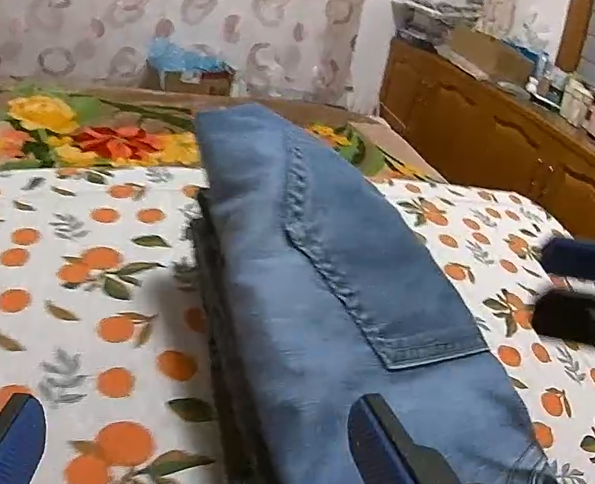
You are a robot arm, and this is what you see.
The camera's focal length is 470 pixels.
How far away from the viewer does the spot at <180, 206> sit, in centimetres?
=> 35.3 cm.
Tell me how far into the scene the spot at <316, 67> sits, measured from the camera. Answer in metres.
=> 2.136 m.
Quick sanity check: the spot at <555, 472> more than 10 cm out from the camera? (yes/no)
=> Yes.
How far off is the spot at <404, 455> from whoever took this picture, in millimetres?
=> 88 mm.
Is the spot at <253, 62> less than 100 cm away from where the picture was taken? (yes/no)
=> No.
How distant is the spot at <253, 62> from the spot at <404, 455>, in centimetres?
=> 213.8 cm.
